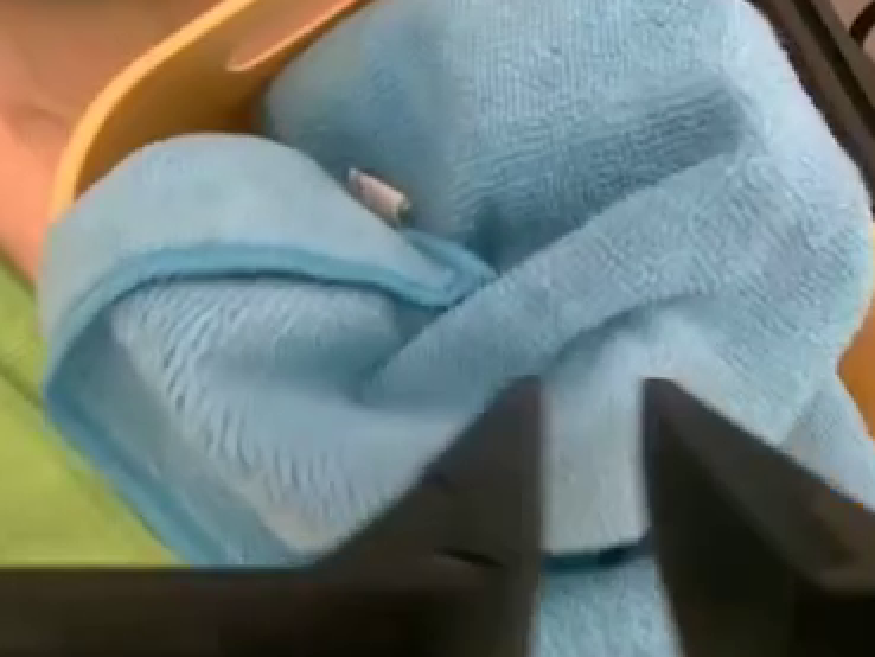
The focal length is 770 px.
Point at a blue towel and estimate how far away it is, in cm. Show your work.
Location: (629, 243)
Edge pixels: (43, 309), (867, 211)
Size in pixels = sqrt((867 - 43)**2 + (309 - 211)**2) = 830 px
Physical size ~ 14.3 cm
Distance from the camera = focal length * physical size / size in pixels = 770 * 14.3 / 830 = 13.3 cm
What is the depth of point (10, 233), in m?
0.189
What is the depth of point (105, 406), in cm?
12.6
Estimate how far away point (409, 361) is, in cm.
12.6
